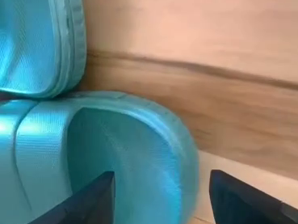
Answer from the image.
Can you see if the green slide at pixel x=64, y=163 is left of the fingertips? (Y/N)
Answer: Y
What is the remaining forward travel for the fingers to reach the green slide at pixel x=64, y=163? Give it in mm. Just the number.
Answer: 13
